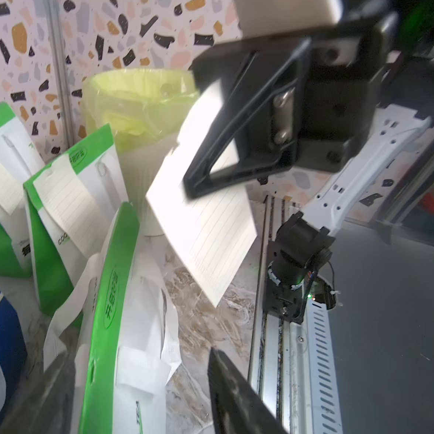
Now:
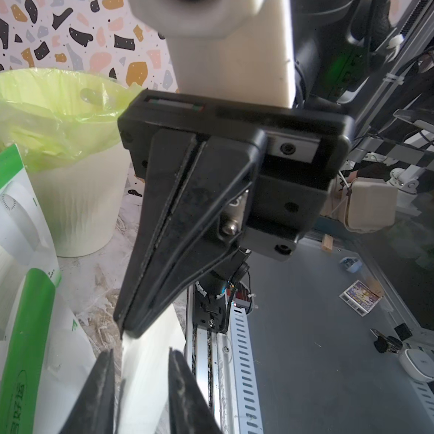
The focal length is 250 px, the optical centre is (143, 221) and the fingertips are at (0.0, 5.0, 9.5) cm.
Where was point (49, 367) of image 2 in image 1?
[134, 276]
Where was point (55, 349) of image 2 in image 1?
[139, 265]
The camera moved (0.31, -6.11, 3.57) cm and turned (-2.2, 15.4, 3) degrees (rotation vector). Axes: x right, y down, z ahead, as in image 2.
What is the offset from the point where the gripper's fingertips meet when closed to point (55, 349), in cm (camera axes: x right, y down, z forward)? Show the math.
In image 1: (139, 265)
Lens distortion: small
With the camera's turn undone = (139, 265) rotated by (2.2, -15.4, -3) degrees = (72, 259)
Parallax in y = 259 - 349 = -90 px
Pixels from centre = 259 - 221 = 38 px
Depth = (focal length × move down - pixels from centre × move ahead) / parallax = (250 × (-6.11) - 38 × 3.57) / (-90) = (-1527.5 - 135.66) / (-90) = -1663.16 / (-90) = 18.5 cm
Right of the camera ≈ -6.5 cm
Down from the camera ≈ 8.9 cm
From the fingertips = (right, down, depth) - fingertips = (-6.5, 8.9, 18.5) - (0.0, 5.0, 9.5) = (-6.5, 3.9, 9.0) cm
Between the fingers? no
